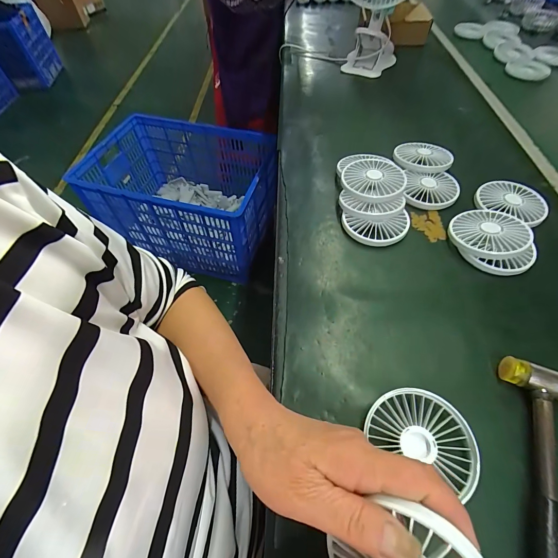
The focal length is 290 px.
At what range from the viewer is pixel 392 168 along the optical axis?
1.375 ft

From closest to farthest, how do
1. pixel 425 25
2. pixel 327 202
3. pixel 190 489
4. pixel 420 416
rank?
pixel 190 489
pixel 420 416
pixel 327 202
pixel 425 25

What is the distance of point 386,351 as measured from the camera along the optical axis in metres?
0.310

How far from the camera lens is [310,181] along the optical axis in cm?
47.3

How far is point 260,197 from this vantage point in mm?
1056

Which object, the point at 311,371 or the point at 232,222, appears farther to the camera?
the point at 232,222

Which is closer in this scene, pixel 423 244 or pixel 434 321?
pixel 434 321

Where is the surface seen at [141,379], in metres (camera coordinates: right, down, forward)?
(-0.089, 0.064, 0.190)

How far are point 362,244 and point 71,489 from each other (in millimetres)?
359

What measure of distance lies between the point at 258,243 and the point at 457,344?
0.949m

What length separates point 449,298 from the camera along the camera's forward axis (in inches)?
13.44

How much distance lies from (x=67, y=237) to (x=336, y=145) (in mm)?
532

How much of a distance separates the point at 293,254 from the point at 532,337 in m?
0.274

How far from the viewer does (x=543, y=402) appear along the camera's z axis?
25.8cm

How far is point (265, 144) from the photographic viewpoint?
3.580ft

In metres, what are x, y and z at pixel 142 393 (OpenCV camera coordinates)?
(-0.086, 0.072, 0.186)

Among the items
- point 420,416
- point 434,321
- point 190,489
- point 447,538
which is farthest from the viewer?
point 434,321

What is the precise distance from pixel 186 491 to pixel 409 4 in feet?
3.987

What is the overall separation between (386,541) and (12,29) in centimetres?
259.3

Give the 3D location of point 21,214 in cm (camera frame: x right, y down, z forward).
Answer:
(-13.6, -3.4, 15.6)

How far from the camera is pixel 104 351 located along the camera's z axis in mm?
175

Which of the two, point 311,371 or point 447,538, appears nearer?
point 447,538

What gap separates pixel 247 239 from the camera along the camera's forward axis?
107.2 centimetres
